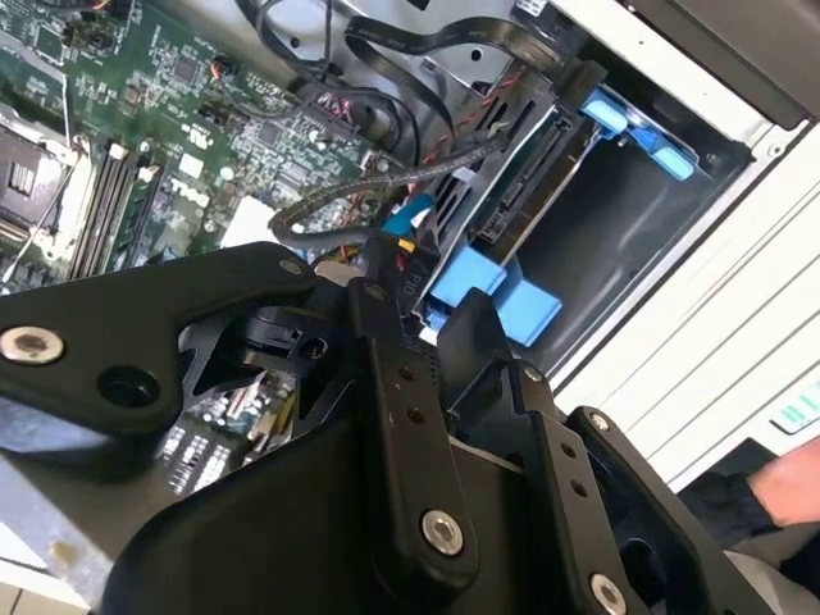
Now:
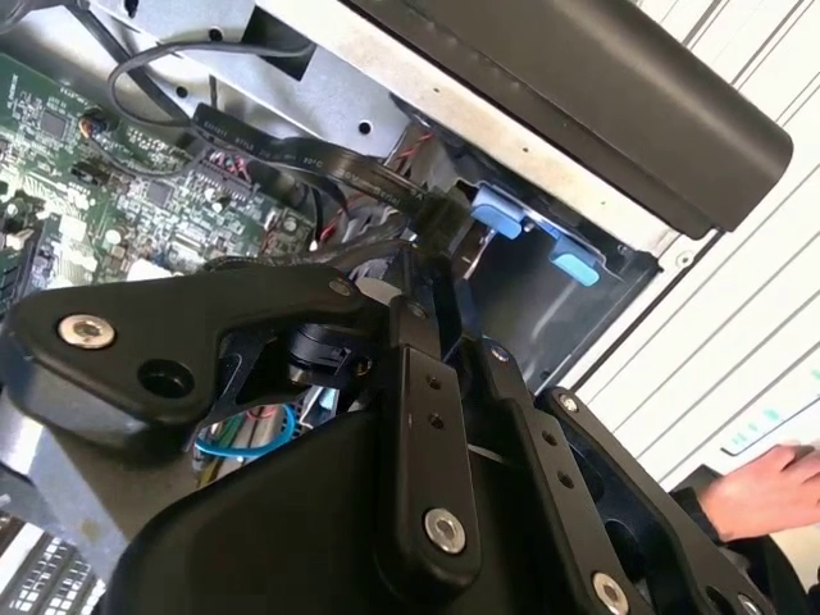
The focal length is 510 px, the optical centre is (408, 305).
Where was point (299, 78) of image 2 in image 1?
[422, 8]
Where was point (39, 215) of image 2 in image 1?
[165, 153]
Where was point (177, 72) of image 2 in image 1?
[293, 21]
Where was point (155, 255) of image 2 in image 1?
[260, 193]
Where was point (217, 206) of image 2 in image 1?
[321, 146]
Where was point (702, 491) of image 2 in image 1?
[754, 474]
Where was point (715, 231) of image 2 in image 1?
[807, 122]
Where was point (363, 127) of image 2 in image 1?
[475, 54]
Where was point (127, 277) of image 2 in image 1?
[233, 215]
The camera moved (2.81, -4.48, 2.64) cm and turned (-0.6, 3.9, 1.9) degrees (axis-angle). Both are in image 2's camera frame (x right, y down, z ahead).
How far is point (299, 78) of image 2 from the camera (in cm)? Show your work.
Match in image 1: (422, 8)
Lens distortion: small
With the camera's turn undone = (422, 8) rotated by (0.6, -3.9, -1.9) degrees = (377, 1)
Disparity in x = 377 − 299 = 78 px
Pixels from centre = 377 − 408 = -31 px
Depth = (focal length × move right − pixels from centre × move ahead) / disparity = (510 × 2.81 − (-31) × 2.64) / 78 = (1433.1 − (-81.84)) / 78 = 1514.94 / 78 = 19.4 cm
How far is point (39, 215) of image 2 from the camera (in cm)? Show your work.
Match in image 1: (165, 153)
Lens distortion: small
With the camera's turn undone = (165, 153) rotated by (0.6, -3.9, -1.9) degrees = (115, 151)
Disparity in x = 115 − 39 = 76 px
Pixels from centre = 115 − 408 = -293 px
Depth = (focal length × move right − pixels from centre × move ahead) / disparity = (510 × 2.81 − (-293) × 2.64) / 76 = (1433.1 − (-773.52)) / 76 = 2206.62 / 76 = 29.0 cm
